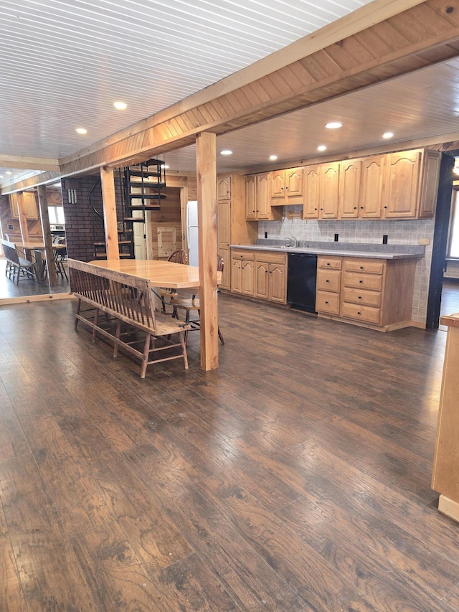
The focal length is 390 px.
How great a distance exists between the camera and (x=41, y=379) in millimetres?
3324

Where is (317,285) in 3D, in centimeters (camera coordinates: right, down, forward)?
(123, -28, 543)

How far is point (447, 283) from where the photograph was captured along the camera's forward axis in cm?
820

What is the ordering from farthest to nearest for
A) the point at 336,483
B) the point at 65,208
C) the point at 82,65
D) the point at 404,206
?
the point at 65,208 > the point at 404,206 > the point at 82,65 > the point at 336,483

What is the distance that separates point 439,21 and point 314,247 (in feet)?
15.3

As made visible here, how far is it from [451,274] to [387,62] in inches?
301

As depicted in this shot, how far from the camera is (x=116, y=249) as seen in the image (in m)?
5.80

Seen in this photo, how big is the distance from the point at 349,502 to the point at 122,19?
2700 mm

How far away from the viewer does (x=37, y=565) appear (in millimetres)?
1508

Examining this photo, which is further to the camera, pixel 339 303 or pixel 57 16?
pixel 339 303

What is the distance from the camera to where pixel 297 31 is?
2129mm

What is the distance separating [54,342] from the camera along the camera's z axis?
4328mm

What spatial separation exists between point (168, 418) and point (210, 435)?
0.37 m

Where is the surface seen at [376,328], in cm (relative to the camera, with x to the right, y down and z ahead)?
(183, 28, 483)

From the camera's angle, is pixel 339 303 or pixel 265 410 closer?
pixel 265 410

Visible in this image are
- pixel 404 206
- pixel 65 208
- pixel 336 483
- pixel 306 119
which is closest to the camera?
pixel 336 483

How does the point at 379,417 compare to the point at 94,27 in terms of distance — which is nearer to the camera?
the point at 94,27

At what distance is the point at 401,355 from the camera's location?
3.91 meters

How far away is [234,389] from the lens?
312cm

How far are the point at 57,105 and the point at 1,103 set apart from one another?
0.48 meters

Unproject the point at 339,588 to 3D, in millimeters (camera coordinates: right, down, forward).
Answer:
(400, 1027, 1404)

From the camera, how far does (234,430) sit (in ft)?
8.19

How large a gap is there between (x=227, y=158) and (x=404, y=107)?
10.5 ft
